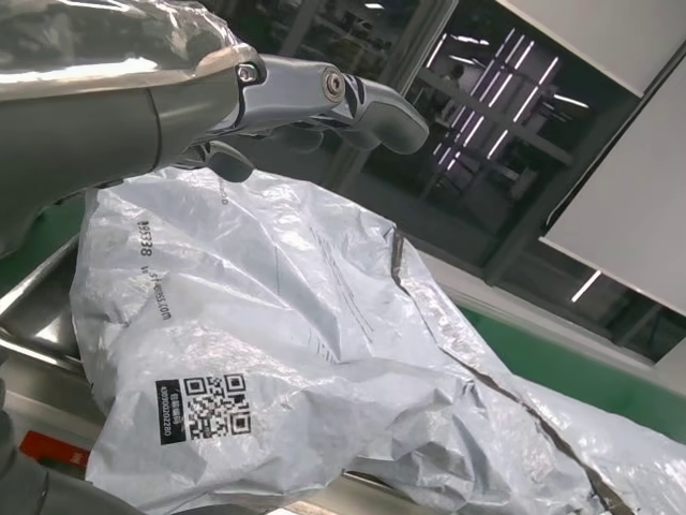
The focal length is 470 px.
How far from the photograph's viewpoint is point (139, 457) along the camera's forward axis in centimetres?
14.2

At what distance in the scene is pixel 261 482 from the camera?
0.168 metres

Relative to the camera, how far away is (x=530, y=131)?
8.758 ft

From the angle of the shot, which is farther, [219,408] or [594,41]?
[594,41]

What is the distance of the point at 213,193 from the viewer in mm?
319

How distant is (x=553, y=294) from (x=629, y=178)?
0.812m

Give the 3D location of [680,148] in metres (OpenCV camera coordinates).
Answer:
(1.785, -0.579, 2.628)

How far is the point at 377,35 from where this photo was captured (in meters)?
2.398

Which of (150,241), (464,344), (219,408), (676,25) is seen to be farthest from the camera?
(676,25)

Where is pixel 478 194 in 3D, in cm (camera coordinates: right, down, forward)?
(79.8, -37.3, 285.1)

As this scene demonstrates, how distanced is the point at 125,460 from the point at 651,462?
0.536 meters

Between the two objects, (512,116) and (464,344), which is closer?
(464,344)

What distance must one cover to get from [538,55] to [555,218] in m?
0.901

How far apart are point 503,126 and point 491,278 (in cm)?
92.8

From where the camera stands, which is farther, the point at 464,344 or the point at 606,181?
the point at 606,181

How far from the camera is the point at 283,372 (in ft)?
0.604

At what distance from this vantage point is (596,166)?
8.781ft

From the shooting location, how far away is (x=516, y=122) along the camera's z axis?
2.648 metres

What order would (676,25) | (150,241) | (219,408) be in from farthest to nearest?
(676,25) > (150,241) > (219,408)

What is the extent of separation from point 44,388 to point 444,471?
8.55 inches

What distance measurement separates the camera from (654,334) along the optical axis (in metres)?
3.100

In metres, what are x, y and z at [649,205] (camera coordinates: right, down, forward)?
(1.706, -0.291, 2.750)

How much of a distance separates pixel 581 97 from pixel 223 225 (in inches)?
109.38
